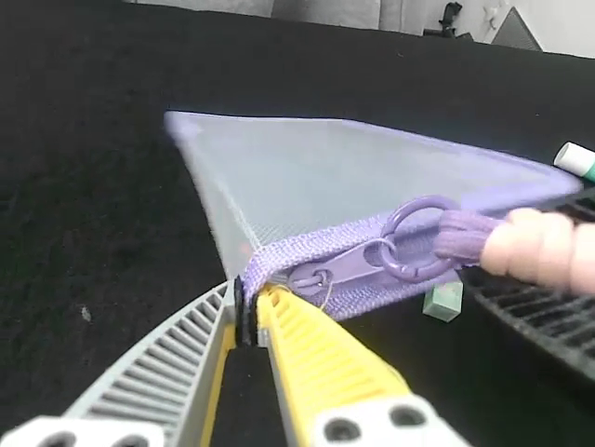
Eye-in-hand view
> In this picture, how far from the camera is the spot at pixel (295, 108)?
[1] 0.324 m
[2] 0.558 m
[1] 0.324 m
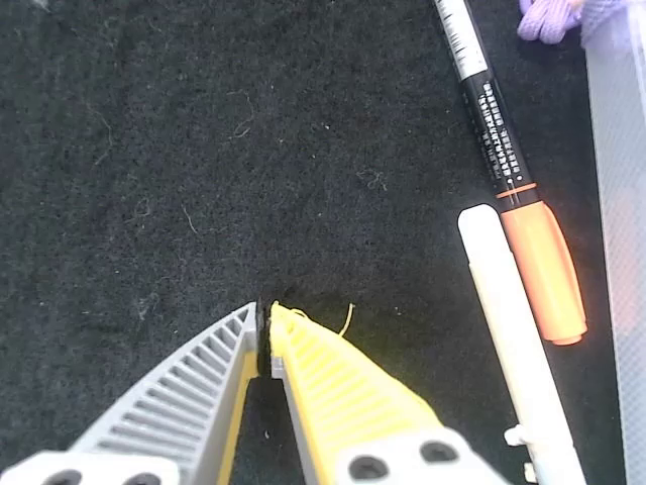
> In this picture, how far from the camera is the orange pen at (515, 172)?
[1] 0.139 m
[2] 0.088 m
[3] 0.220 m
[1] 0.139 m
